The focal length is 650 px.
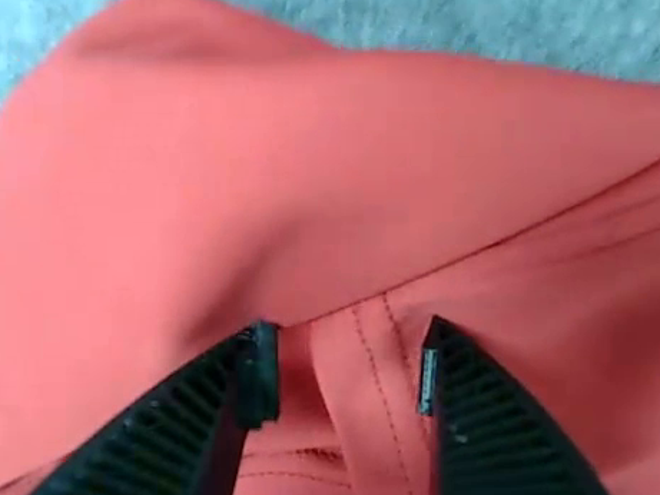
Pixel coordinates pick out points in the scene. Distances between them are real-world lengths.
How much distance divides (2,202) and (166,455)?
6.5 cm

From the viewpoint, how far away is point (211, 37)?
11.6 cm

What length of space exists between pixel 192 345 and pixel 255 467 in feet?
0.101

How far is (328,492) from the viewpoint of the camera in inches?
5.56

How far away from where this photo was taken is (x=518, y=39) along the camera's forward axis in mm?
127

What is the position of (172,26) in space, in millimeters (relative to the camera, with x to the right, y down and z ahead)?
(-28, -40, 116)

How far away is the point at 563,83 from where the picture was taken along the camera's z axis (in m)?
0.118

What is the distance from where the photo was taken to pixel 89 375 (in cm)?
13.1

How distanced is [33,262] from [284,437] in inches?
2.42

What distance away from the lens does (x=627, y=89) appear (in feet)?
0.389

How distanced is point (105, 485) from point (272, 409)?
0.038 metres

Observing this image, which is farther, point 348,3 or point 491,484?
point 348,3

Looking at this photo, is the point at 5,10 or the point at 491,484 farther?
the point at 5,10

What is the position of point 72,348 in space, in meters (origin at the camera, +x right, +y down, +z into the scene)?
(-0.052, 0.020, 0.130)

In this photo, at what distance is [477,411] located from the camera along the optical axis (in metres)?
0.102

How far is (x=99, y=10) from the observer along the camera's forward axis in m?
0.118

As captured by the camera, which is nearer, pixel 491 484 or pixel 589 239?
pixel 491 484

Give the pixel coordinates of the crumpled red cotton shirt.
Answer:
(289, 145)
